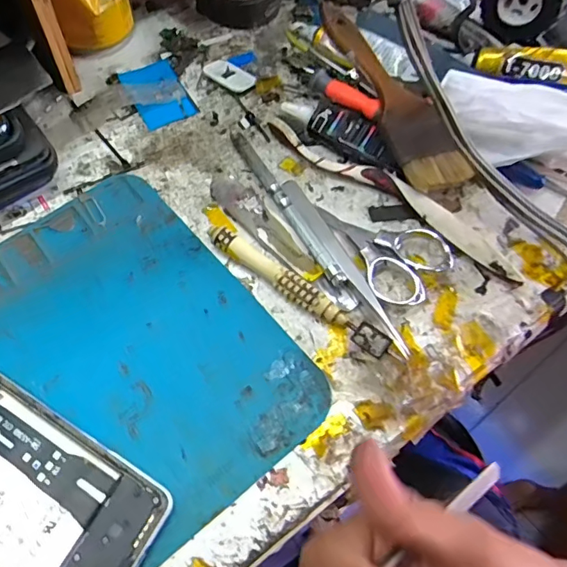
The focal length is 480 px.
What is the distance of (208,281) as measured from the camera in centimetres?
27.4

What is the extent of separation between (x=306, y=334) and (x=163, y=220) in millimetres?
112

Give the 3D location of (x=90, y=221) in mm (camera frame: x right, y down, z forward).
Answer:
(-121, -39, 285)

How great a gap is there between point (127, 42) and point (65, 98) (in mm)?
73

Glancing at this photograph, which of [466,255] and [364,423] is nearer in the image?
[364,423]

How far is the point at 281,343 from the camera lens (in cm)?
26.2

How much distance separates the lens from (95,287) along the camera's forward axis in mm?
268

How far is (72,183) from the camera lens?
11.78 inches

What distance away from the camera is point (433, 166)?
0.969 ft

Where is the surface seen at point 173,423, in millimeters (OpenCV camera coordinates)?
(-56, 70, 238)

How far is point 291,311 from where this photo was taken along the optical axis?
27.2cm

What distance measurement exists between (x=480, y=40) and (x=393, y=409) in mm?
295

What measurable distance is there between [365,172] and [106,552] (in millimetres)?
250

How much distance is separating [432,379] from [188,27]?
12.50 inches

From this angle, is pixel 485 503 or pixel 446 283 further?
pixel 485 503

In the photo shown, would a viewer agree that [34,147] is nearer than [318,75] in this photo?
Yes

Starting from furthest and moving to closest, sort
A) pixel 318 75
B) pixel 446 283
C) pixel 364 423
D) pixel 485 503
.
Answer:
pixel 485 503
pixel 318 75
pixel 446 283
pixel 364 423

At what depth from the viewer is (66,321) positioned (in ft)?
0.844

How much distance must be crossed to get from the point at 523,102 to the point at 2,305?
0.323 m

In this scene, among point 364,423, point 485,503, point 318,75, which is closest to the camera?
point 364,423

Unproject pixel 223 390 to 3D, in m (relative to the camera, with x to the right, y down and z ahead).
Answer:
(-0.033, 0.055, 0.249)

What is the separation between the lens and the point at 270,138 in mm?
330

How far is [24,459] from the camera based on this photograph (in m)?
0.212
